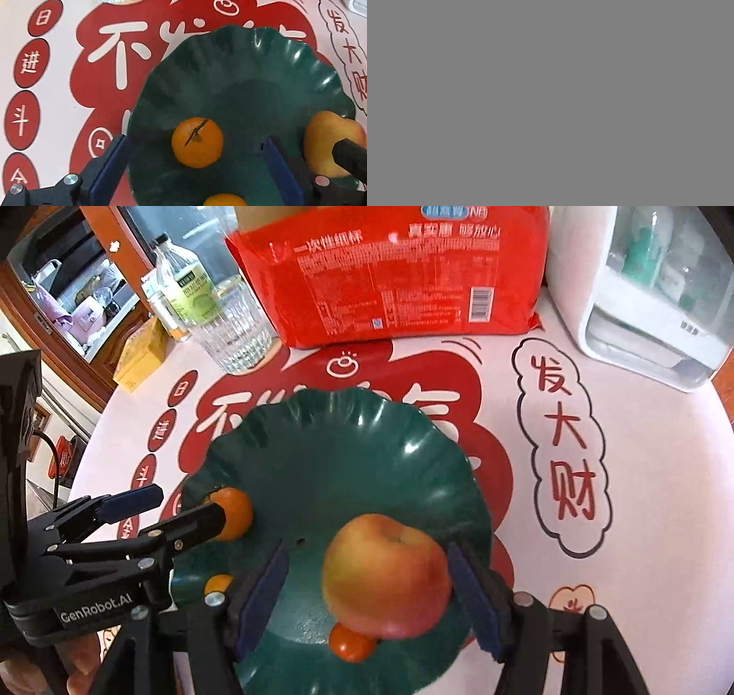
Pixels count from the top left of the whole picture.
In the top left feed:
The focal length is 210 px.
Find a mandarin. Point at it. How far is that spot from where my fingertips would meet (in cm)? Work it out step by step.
Where the fingertips would meet: at (194, 137), depth ≈ 13.1 cm
Mandarin: at (197, 142), depth ≈ 14.7 cm
Forward = object depth - fingertip depth = 14.7 - 13.1 = 1.6 cm
Right of the fingertips ≈ 0.3 cm
Down from the fingertips ≈ 0.8 cm
Straight-line distance = √(forward² + right² + down²) = √(1.6² + 0.3² + 0.8²) = 1.8 cm
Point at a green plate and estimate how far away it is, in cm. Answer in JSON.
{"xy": [240, 64], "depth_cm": 20.3}
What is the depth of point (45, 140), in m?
0.160
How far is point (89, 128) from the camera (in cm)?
17.3
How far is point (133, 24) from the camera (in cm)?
22.3
